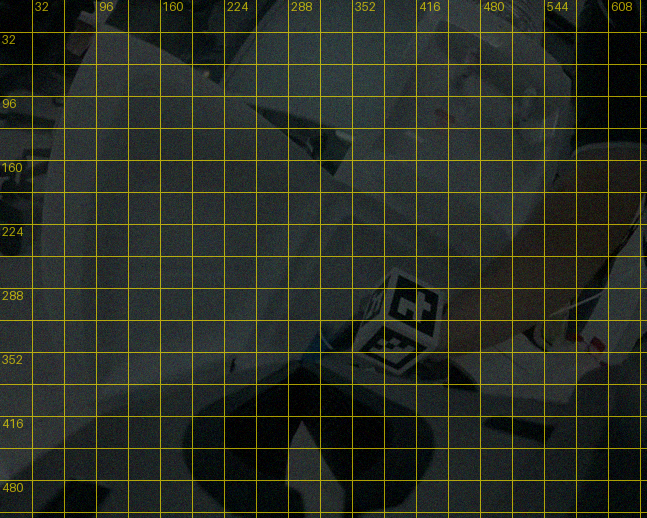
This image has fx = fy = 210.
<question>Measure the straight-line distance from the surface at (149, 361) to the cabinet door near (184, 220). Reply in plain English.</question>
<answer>Around 21.5cm.</answer>
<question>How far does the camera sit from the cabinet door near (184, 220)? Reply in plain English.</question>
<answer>The depth is 17.8cm.</answer>
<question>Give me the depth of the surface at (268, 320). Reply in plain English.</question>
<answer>37.5cm, roughly.</answer>
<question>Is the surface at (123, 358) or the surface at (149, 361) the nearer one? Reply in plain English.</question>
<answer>The surface at (123, 358) is nearer the lens.</answer>
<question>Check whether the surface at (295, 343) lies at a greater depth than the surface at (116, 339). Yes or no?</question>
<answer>yes</answer>
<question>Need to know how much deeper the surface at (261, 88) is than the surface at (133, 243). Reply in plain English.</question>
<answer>Just about 89.8cm.</answer>
